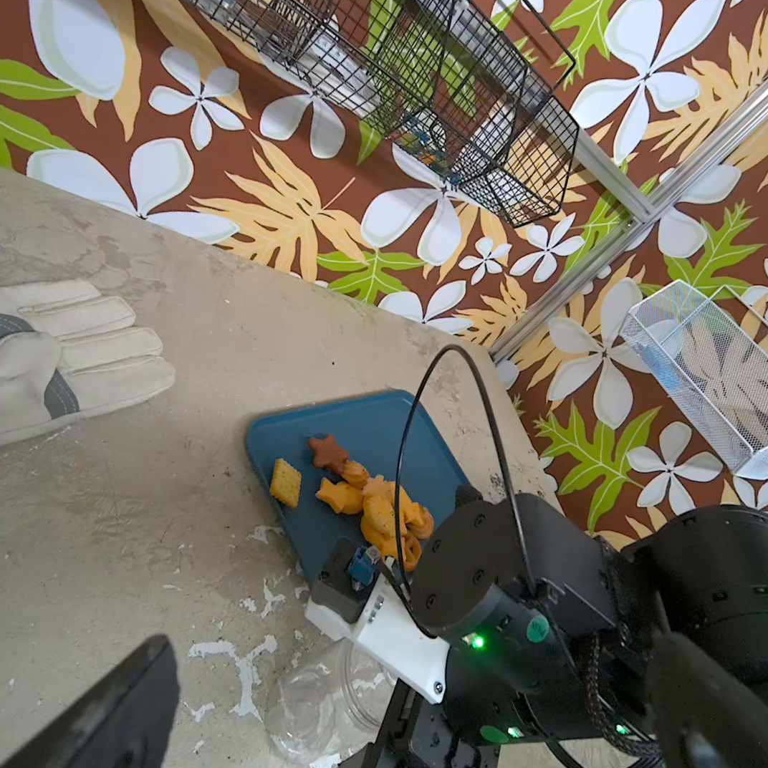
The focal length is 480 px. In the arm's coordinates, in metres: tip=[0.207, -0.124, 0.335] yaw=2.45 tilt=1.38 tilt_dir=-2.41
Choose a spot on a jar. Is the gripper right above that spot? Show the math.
Jar: pixel (325, 707)
Spot straight below the gripper: below the image
Gap right in the image: about 0.159 m
Gap up in the image: about 0.109 m
Image right, in the arm's axes = (cos(yaw), sin(yaw)) = (cos(2.45), sin(2.45)) = (-0.770, 0.638)
Image up, in the arm's axes = (-sin(yaw), cos(yaw)) = (-0.638, -0.770)
Move = gap right * image right + gap up * image up = 0.159 * (-0.770, 0.638) + 0.109 * (-0.638, -0.770) = (-0.192, 0.018) m
Target = tip + move = (0.207, -0.124) + (-0.192, 0.018) = (0.015, -0.106) m
Length of the move = sqrt((-0.192)^2 + 0.018^2) = 0.193 m
Lined up (within 0.02 m)? 0.193 >= 0.02, so no
